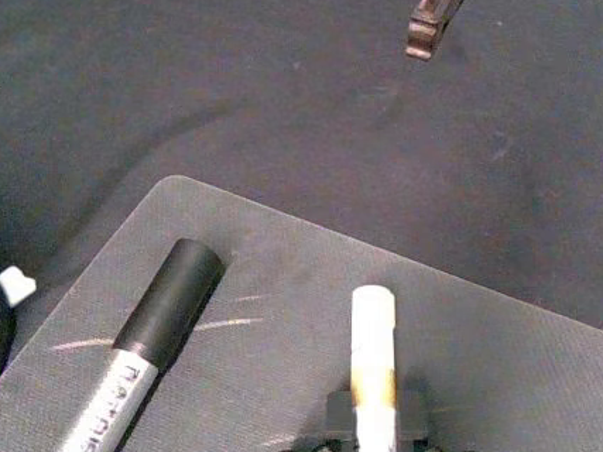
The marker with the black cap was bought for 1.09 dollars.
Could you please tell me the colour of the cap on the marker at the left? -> Black
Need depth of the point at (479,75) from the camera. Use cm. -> 27.3
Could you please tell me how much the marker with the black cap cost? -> 1.09 dollars
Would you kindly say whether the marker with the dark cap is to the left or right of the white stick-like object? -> To the left
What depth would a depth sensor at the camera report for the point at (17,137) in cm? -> 27.4
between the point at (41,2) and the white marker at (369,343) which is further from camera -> point at (41,2)
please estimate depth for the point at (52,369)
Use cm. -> 20.4
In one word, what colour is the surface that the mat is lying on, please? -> Black
